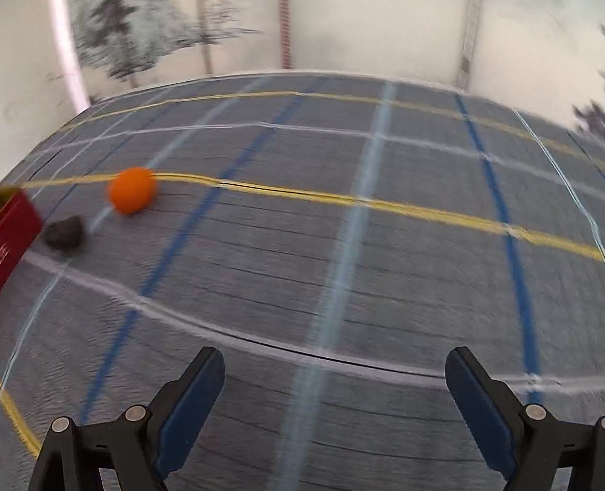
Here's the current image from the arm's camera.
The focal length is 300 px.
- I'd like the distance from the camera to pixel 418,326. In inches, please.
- 5.1 in
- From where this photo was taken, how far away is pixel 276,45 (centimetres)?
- 76.9 cm
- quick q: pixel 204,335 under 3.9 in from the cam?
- no
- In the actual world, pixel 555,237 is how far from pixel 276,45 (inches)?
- 35.5 in
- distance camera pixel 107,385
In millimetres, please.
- 117 mm
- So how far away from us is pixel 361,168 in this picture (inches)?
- 8.9 in
